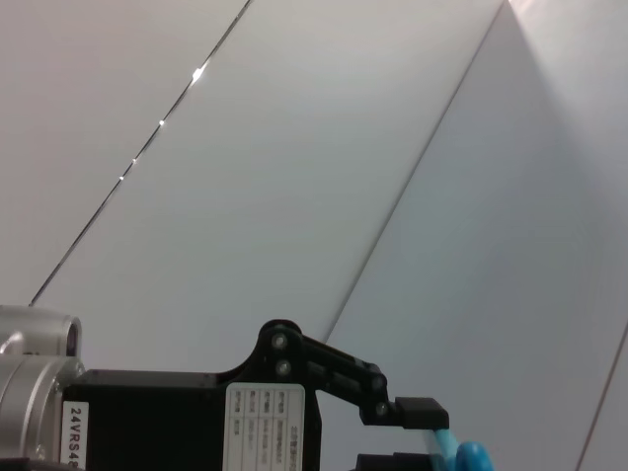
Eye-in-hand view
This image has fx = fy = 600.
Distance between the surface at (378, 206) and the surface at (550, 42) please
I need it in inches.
Around 14.0 in

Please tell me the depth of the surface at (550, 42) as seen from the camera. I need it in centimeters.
Around 90.4 cm

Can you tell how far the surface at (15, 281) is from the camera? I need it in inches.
Around 26.1 in

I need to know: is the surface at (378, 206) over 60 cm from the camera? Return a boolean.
True

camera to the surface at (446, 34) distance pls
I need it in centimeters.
Around 100.6 cm

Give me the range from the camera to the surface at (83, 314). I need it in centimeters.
Around 69.9 cm

